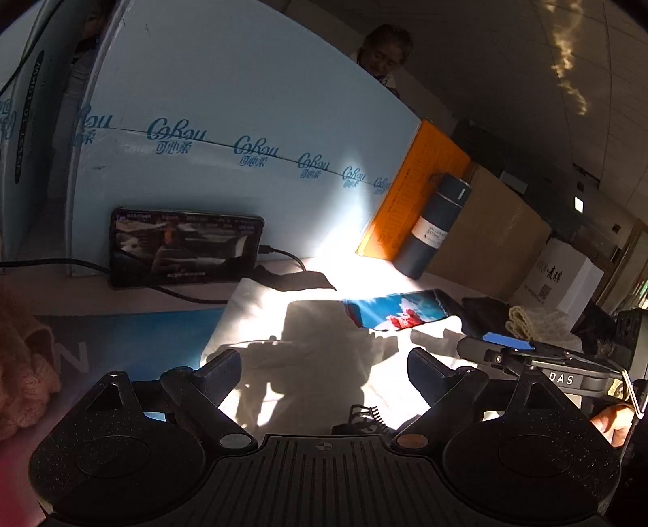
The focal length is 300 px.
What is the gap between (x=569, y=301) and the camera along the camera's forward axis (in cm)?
63.8

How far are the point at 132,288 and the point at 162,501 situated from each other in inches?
9.40

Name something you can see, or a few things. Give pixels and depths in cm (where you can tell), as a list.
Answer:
- pink knit (20, 357)
- phone (182, 251): 25.2 cm
- cream knit (543, 324): 46.0 cm
- white garment (308, 345)
- light blue carton (243, 122): 23.7 cm
- printed blue mat (389, 310): 40.4 cm

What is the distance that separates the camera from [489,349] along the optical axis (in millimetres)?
198

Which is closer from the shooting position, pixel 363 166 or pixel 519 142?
pixel 363 166

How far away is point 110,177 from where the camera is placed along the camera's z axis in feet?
0.593

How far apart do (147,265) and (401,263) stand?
460 mm

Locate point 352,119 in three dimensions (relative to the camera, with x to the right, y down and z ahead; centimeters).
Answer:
(3.3, -19.1, 32.7)

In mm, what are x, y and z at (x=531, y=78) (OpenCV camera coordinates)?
(2132, -2072, 2062)

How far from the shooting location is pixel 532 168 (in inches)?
183.09

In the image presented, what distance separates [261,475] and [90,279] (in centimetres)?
25.5

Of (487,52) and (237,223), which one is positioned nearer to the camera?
(237,223)

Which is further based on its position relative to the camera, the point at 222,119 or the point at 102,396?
the point at 222,119

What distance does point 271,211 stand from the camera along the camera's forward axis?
32.7cm

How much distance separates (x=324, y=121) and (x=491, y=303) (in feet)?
1.578

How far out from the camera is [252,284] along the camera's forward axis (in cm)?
29.0

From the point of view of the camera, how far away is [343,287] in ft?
1.347

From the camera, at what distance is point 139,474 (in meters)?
0.043
